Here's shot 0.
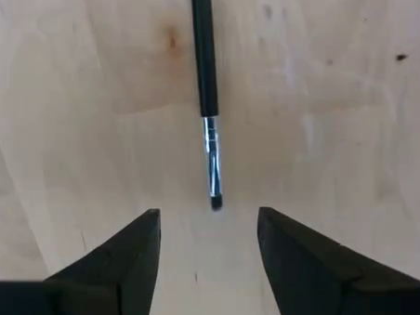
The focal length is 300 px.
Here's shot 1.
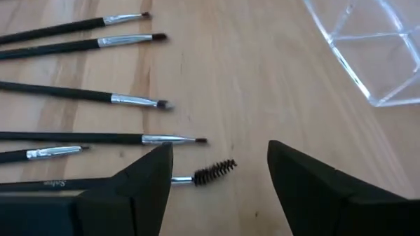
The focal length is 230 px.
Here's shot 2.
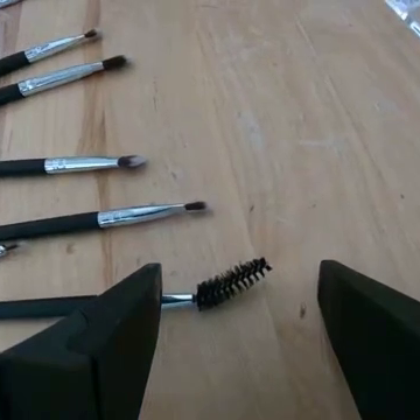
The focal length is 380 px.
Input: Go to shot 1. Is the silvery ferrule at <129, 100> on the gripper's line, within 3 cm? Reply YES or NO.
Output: NO
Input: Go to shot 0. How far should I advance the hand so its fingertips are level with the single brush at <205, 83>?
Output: That'd be 0.9 cm.
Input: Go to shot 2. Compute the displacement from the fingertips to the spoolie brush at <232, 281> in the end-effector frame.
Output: The move is 0.1 cm to the left, 0.3 cm down and 0.1 cm forward.
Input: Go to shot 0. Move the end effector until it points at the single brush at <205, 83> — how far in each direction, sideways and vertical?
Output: Roughly 0.1 cm to the left and 4.7 cm up.
